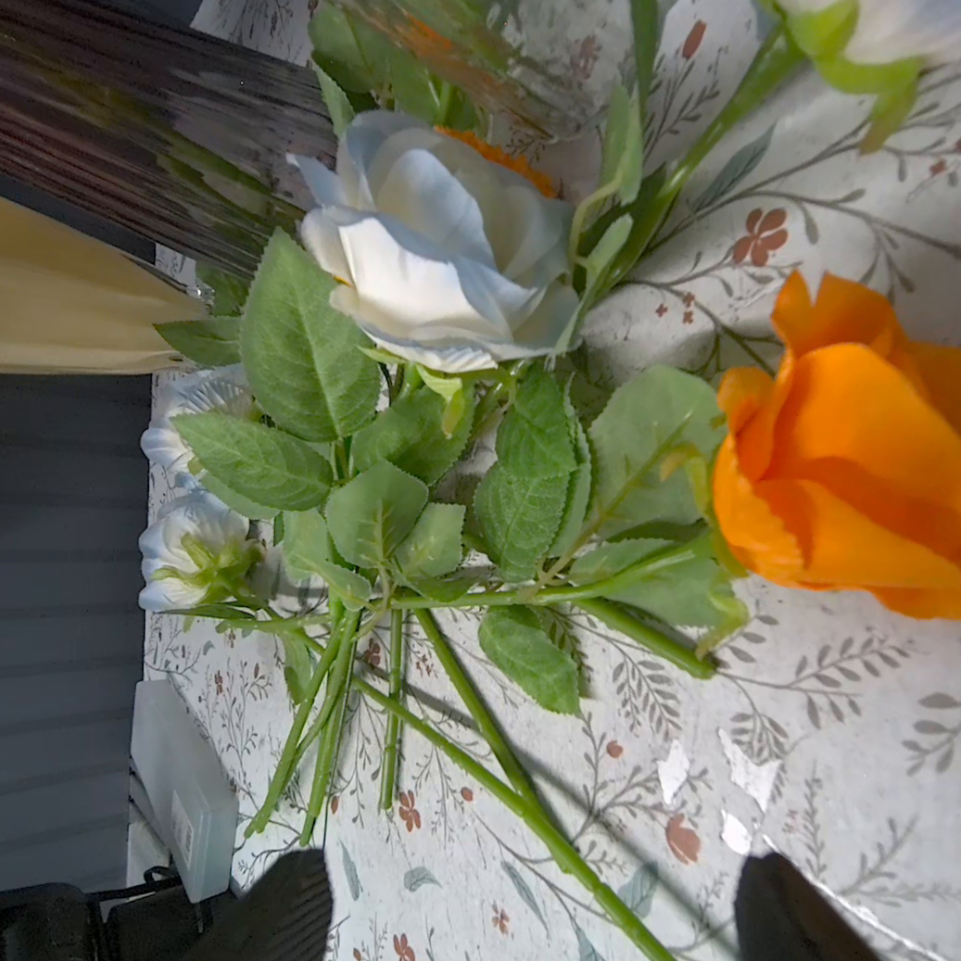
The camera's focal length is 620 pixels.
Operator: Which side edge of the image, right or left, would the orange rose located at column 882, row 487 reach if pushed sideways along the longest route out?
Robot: left
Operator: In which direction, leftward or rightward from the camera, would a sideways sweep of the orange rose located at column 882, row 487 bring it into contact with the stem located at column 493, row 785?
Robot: leftward
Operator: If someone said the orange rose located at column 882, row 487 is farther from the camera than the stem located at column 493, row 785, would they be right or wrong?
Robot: wrong
